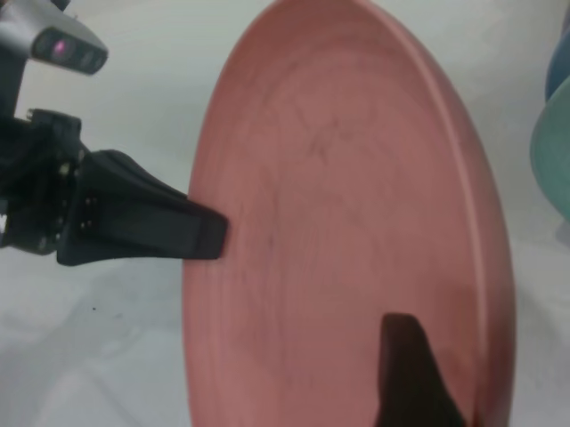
**Question:** depth check: the point at [130, 294] beyond the point at [544, 316]? Write 1 for yes and 0 for no.
**Answer:** 1

**Question:** Distance from camera to the point at [82, 305]: does it exceed 100 cm? Write 1 for yes and 0 for no.
**Answer:** 0

**Question:** What distance is the point at [120, 59] from the camera at (cm)? Round it.
**Answer:** 74 cm

**Question:** Need depth of the point at [44, 348] from the camera. I need it in cm. Round it.
**Answer:** 54 cm

**Question:** Which one is closer to the lens, the point at [528, 136] or the point at [57, 398], in this image?
**Answer:** the point at [528, 136]

**Question:** Please determine how far apart the point at [120, 59] and the point at [57, 398] are. I need it in cm. Round it.
**Answer:** 45 cm

**Question:** Give me the direct distance from the point at [82, 305] to the point at [130, 294]. I need it in cm. Round it.
**Answer:** 6 cm

**Question:** Estimate, in the real 3D scene, the distance from the point at [528, 136] to the point at [44, 348]. I need it in cm. Round it.
**Answer:** 48 cm

